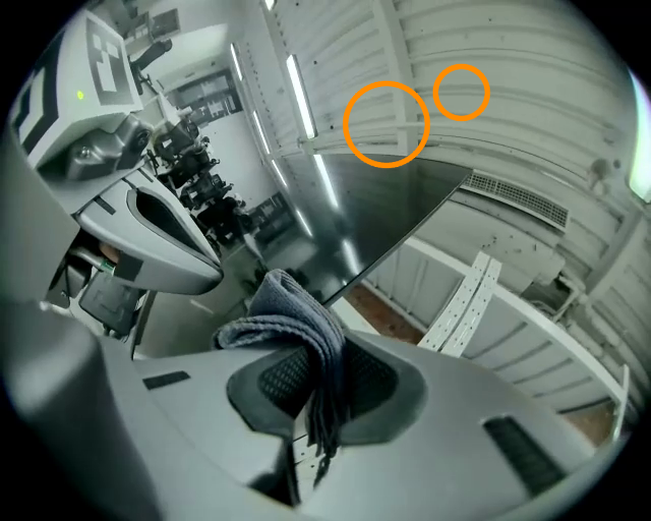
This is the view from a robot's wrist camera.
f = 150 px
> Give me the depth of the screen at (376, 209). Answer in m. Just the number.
0.18
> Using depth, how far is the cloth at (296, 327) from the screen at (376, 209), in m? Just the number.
0.16
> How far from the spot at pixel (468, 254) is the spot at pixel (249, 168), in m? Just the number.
6.32
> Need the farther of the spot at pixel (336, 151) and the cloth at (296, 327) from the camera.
spot at pixel (336, 151)
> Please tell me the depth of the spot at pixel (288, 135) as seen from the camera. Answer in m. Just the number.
2.91
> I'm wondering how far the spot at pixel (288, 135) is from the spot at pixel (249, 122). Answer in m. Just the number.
2.68
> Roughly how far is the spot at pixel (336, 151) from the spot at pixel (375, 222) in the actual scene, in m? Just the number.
2.51
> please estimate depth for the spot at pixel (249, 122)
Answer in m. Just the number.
3.87
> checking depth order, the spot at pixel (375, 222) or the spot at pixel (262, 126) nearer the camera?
spot at pixel (375, 222)
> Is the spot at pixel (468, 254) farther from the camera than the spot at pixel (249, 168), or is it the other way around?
spot at pixel (249, 168)
